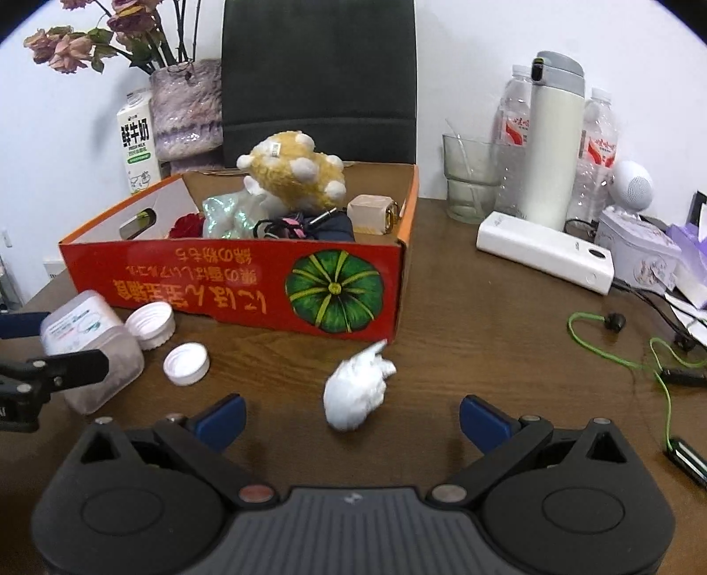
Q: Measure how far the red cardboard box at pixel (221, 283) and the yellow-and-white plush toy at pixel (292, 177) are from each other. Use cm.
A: around 10.2 centimetres
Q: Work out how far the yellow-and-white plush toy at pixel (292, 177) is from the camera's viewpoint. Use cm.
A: around 23.9 centimetres
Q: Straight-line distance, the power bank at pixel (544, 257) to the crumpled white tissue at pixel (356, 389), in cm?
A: around 24.2 centimetres
